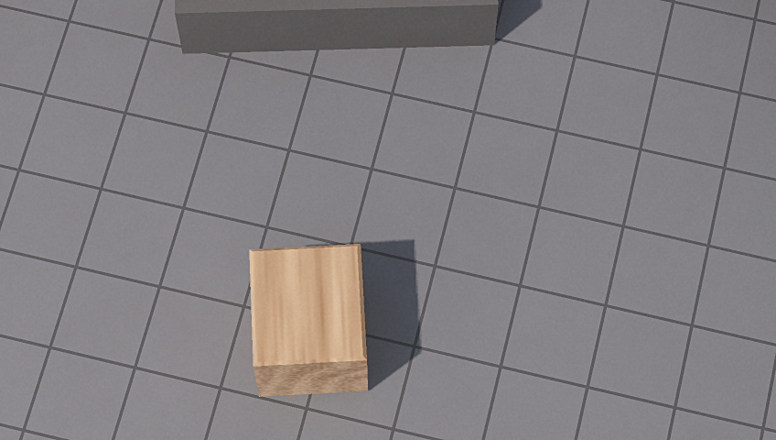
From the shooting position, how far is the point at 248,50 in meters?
0.707

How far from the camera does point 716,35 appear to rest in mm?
710

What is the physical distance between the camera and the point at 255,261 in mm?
647

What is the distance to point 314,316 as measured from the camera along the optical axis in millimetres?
640

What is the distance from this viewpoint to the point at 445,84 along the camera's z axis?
703 mm

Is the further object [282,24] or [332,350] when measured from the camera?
[282,24]

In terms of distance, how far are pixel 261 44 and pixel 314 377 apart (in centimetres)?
11.8

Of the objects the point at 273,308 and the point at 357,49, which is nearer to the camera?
the point at 273,308

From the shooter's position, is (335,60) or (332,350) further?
(335,60)

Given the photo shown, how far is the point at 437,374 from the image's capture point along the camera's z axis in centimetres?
66.7

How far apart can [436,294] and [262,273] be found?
0.061m

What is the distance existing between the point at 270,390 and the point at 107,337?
0.179 ft

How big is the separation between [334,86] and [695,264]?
128mm

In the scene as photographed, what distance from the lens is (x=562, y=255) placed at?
2.235ft

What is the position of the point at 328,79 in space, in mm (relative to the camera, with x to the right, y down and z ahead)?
(-19, -45, 704)

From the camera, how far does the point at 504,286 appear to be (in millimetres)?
677

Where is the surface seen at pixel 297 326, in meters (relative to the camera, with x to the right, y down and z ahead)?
(-0.026, 0.031, 0.639)
